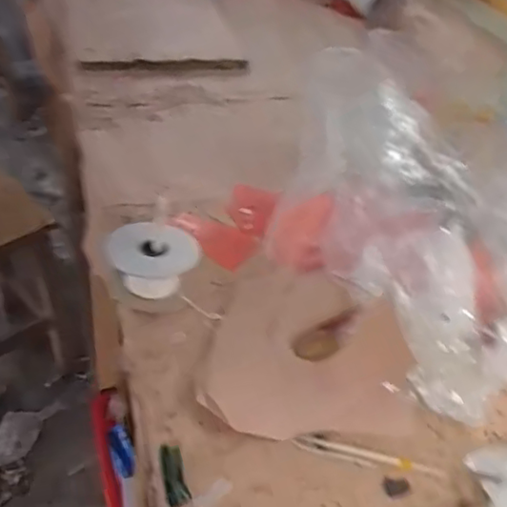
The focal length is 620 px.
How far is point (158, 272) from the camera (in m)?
0.620
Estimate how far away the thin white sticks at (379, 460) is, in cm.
53.6
